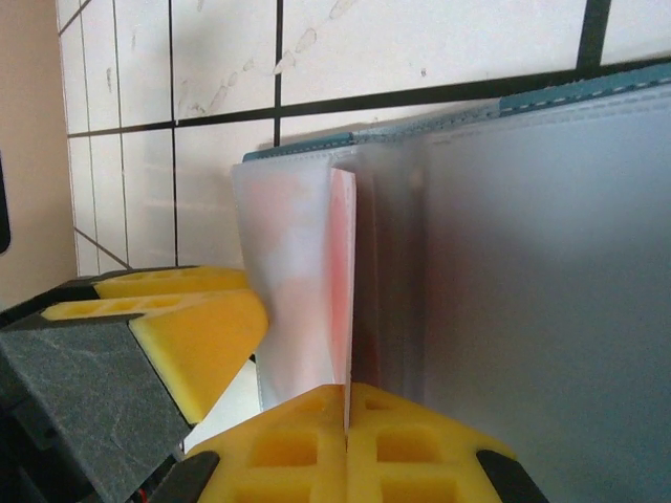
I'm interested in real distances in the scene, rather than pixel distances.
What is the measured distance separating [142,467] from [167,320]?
0.142ft

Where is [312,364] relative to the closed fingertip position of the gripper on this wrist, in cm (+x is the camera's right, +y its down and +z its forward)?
(-0.9, -0.2, 3.1)

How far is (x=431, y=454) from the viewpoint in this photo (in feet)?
0.228

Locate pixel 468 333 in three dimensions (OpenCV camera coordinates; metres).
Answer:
(0.030, 0.018, 0.095)

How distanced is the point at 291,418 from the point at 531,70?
80mm

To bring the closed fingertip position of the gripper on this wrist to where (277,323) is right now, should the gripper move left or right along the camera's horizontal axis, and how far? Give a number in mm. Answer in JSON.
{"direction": "left", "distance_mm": 21}

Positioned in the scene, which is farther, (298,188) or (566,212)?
(298,188)

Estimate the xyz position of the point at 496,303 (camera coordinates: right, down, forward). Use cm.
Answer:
(3.5, 1.0, 8.9)

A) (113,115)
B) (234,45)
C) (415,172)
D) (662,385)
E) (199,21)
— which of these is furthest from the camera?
(113,115)

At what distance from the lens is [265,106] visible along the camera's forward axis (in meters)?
0.151

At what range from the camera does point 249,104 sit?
160 mm

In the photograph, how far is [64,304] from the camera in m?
0.129

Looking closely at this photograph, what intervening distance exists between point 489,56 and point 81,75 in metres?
0.398

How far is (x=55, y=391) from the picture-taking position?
0.108 m

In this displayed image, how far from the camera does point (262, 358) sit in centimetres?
14.3

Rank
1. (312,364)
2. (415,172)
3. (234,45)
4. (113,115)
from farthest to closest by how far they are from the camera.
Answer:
(113,115) > (234,45) > (312,364) > (415,172)

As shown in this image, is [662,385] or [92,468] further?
[92,468]

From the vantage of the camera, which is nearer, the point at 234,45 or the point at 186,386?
the point at 186,386

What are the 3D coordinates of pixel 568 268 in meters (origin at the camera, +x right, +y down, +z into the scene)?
(0.044, 0.002, 0.077)

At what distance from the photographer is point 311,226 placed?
11.8 cm

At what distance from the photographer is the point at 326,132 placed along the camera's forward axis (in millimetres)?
128

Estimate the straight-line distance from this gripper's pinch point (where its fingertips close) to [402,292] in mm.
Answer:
32

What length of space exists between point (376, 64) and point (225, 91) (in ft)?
0.283

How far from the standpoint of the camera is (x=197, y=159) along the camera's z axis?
0.199 m

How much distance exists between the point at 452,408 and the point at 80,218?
1.493ft

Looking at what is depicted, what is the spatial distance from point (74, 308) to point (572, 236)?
133 mm

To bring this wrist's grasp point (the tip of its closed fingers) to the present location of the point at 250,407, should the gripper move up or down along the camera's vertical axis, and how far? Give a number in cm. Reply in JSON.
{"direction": "down", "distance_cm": 3.4}
